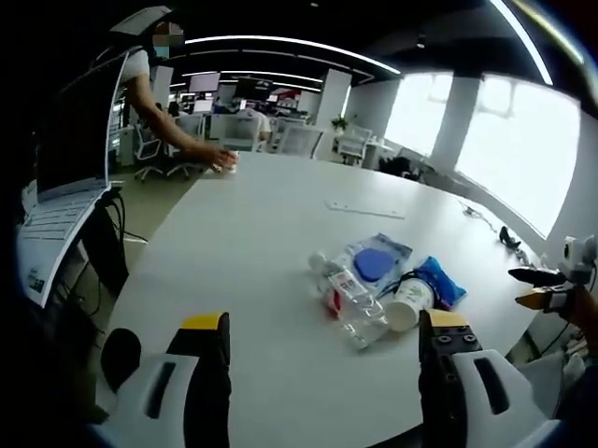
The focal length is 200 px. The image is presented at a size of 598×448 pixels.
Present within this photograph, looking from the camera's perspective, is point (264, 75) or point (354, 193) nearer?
point (354, 193)

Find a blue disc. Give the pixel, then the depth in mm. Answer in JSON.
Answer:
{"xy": [376, 263], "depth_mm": 403}

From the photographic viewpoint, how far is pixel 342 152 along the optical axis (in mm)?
3150

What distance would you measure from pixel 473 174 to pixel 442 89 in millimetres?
1817

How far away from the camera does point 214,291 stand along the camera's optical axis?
0.273m

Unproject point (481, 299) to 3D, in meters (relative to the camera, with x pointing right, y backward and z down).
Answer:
(0.443, -0.378, 0.187)

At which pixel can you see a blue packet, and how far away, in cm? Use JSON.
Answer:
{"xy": [439, 278], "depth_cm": 37.7}

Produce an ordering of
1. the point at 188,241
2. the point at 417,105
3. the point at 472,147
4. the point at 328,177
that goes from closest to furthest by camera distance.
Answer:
1. the point at 188,241
2. the point at 328,177
3. the point at 472,147
4. the point at 417,105

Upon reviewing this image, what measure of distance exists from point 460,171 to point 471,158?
0.285 m

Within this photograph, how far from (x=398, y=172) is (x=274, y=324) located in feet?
9.149

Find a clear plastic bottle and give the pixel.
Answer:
[350,303]

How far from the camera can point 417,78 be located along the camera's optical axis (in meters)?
2.917

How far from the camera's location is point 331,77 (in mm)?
4349

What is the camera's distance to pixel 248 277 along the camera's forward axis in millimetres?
317

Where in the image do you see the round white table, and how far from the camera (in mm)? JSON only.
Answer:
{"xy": [252, 243], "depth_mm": 393}

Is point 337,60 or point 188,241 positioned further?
point 337,60

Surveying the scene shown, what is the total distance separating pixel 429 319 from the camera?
0.293 ft

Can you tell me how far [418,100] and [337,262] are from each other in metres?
4.269

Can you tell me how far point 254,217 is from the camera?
0.474 m

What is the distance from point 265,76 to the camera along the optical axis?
446.2cm

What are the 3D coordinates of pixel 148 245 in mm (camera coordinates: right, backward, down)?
(-358, -301, 30)
